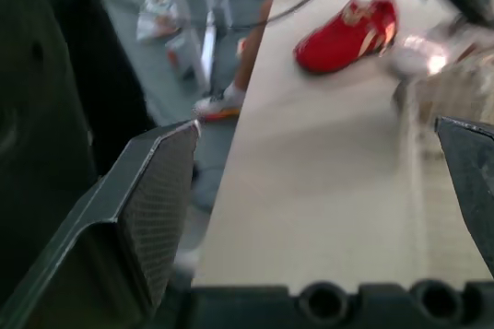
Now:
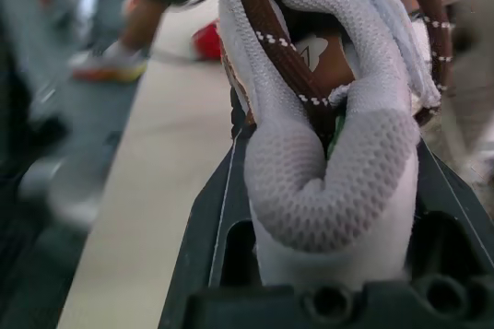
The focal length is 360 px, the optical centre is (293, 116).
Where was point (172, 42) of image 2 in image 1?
[273, 60]
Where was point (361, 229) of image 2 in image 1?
moved
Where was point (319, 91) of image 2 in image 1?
moved
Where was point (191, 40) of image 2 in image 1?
[291, 54]
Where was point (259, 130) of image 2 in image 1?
moved
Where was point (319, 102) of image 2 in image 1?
moved
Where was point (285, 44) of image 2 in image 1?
moved
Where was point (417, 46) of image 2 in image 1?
moved
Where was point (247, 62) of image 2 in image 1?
moved
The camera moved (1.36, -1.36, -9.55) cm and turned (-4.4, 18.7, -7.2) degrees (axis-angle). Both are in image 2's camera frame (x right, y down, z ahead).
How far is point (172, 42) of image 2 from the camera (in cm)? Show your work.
In image 1: (273, 60)
Lens distortion: small
With the camera's turn undone = (273, 60) rotated by (4.4, -18.7, 7.2) degrees = (157, 16)
Disparity in y = 16 - 42 = -26 px
Pixels from centre = 16 - 116 = -100 px
Depth = (focal length * move down - pixels from centre * move ahead) / disparity = (360 * (-1.36) - (-100) * (-9.55)) / (-26) = (-489.6 - 955) / (-26) = -1444.6 / (-26) = 55.6 cm
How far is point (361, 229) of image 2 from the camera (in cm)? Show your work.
In image 1: it moved, so can't triangulate
Depth ~ 6.1 cm
